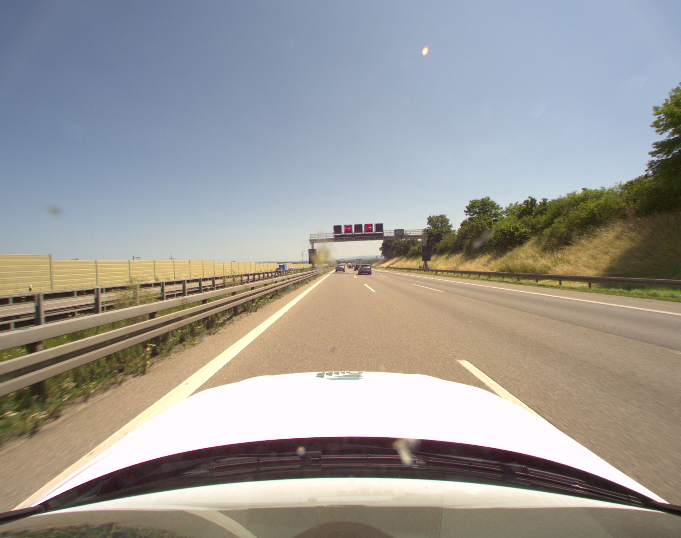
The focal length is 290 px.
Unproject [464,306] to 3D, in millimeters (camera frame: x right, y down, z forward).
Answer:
(4211, 1269, 9824)

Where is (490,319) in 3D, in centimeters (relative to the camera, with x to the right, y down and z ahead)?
(394, 131, 762)

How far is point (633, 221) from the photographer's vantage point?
21.6 meters

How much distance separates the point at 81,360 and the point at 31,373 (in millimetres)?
590

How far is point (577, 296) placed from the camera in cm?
1217

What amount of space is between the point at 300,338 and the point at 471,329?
152 inches

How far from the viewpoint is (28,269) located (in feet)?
82.2

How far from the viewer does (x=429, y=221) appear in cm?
7711

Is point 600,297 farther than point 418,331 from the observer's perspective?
Yes

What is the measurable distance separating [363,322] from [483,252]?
38.8m

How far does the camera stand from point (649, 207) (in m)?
20.6

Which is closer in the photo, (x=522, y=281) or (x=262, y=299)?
(x=262, y=299)

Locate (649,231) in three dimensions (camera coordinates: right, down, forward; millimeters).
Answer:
(20247, -2432, 19003)

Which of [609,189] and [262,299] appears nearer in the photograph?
[262,299]

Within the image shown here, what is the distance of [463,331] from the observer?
6.32 metres

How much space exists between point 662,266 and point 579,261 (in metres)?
5.63

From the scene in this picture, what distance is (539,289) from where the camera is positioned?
50.7 feet

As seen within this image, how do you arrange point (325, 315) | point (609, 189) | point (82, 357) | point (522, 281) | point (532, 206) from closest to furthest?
1. point (82, 357)
2. point (325, 315)
3. point (522, 281)
4. point (609, 189)
5. point (532, 206)

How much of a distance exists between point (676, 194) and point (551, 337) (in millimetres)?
22495

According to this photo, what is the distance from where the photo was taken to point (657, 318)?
747 centimetres

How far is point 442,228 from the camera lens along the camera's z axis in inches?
2562

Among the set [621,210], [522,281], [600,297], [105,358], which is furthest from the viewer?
[621,210]

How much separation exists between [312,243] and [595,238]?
1560 inches
